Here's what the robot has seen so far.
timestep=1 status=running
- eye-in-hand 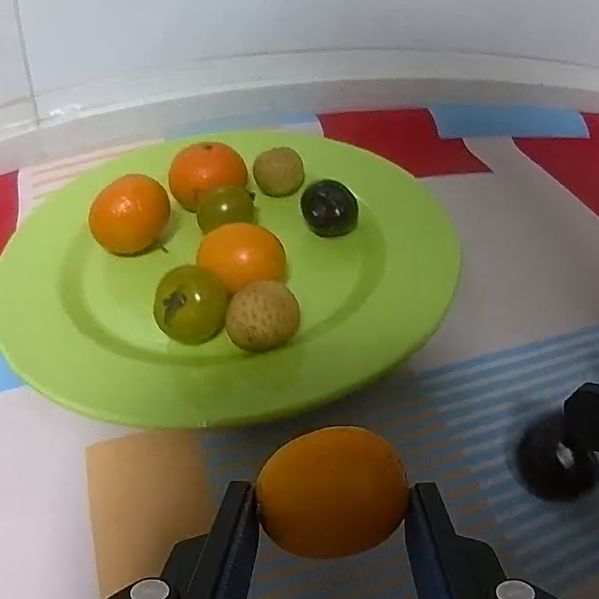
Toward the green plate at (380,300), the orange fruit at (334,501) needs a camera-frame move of 2 centimeters to the right, 5 centimeters up and 10 centimeters forward.
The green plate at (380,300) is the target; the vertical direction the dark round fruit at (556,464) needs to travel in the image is up.
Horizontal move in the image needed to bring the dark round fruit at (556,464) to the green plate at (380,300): left.
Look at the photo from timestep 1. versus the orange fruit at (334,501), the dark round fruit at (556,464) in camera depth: farther
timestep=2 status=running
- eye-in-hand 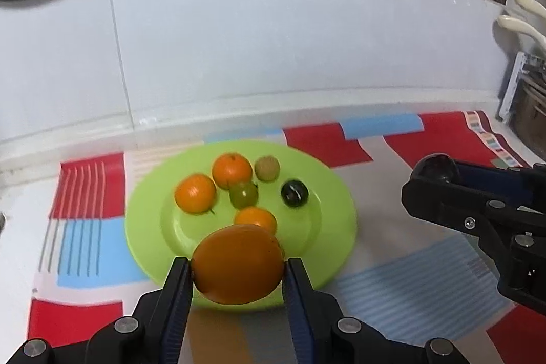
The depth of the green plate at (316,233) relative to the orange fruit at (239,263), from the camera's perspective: farther.
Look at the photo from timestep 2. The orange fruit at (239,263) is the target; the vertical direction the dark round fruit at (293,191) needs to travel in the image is down.
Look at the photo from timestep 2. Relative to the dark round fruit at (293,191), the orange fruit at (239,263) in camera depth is closer.
